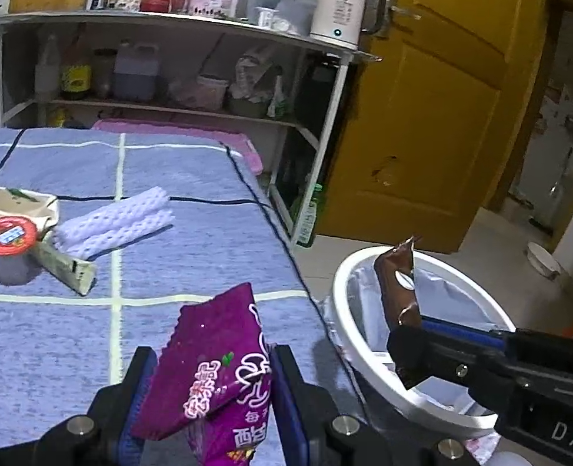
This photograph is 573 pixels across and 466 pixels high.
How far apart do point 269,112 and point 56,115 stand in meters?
0.807

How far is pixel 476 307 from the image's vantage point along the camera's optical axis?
1.323 ft

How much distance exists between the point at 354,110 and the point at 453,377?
46.70 inches

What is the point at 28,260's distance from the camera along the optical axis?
0.236m

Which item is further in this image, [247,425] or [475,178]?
[475,178]

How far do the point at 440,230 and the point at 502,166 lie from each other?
140.6cm

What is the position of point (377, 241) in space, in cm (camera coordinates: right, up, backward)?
(39.4, -3.1, -153.0)

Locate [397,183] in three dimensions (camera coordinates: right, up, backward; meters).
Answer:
(0.452, 0.199, -1.403)

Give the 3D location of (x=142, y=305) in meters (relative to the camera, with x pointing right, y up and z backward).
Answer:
(-0.104, -0.053, -0.245)

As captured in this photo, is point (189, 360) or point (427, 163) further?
point (427, 163)

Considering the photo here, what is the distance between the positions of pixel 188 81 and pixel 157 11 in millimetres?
284

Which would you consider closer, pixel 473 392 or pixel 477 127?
pixel 473 392

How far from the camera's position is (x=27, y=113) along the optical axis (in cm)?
100.4

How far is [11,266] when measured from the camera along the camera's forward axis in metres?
0.216

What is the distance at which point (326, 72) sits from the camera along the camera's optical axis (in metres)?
1.343

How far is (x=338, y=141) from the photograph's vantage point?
1275 millimetres

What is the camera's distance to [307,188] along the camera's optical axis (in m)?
1.183

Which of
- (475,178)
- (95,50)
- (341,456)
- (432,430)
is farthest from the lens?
(475,178)

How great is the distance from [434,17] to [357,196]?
0.757 m

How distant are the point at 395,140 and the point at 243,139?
56.6 cm

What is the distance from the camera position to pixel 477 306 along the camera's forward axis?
404 mm

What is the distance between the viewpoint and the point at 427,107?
1.250 m

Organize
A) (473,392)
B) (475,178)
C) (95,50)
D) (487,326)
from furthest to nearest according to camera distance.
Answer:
(475,178) > (95,50) > (487,326) > (473,392)
